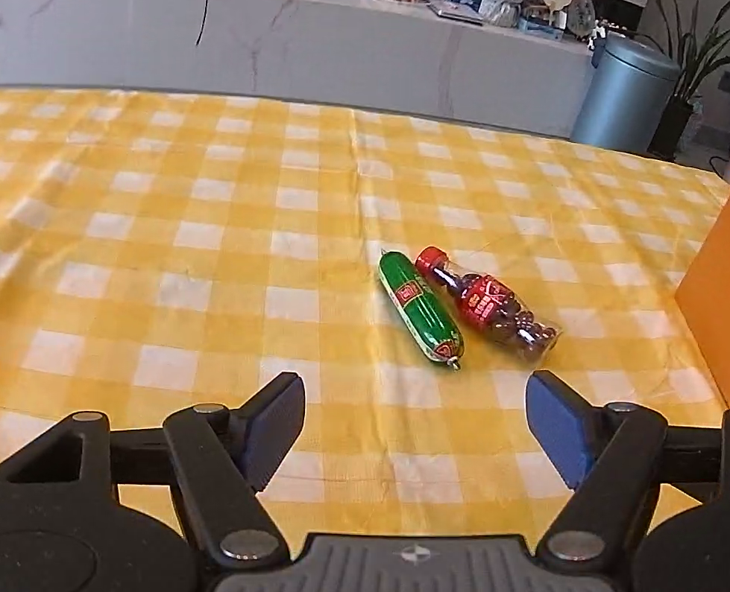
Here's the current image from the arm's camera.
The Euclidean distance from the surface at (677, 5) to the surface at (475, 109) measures 877 mm.
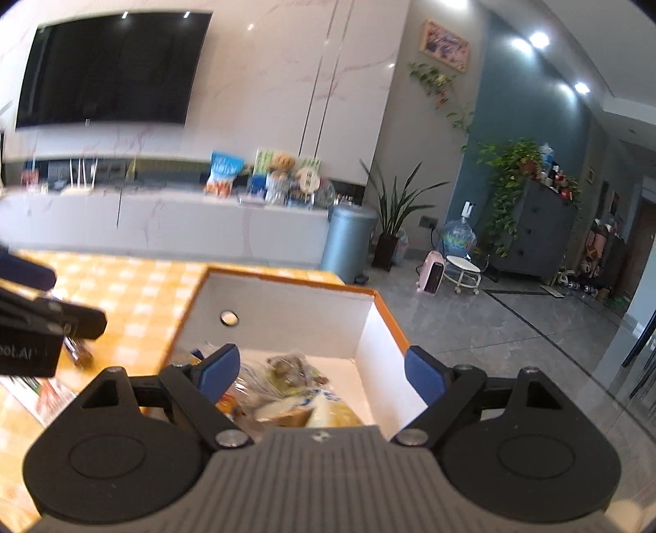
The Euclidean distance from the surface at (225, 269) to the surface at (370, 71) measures 1853 mm.
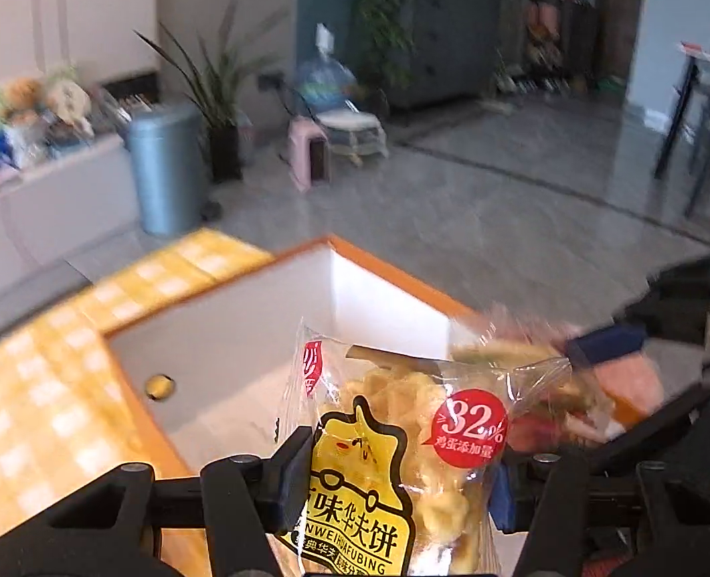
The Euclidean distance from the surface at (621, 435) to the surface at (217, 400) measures 330 mm.
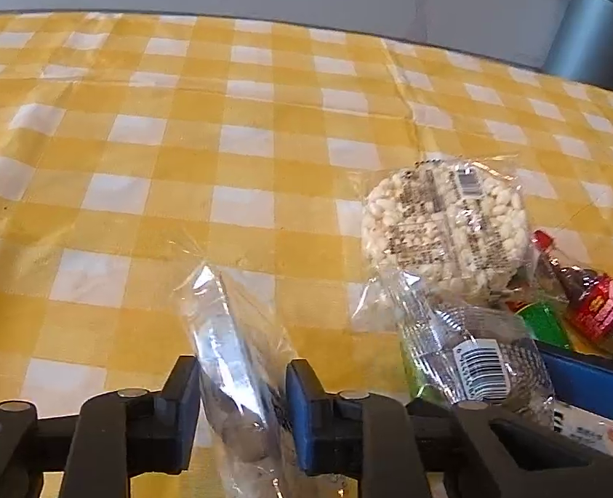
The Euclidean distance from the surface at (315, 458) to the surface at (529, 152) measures 321 mm.
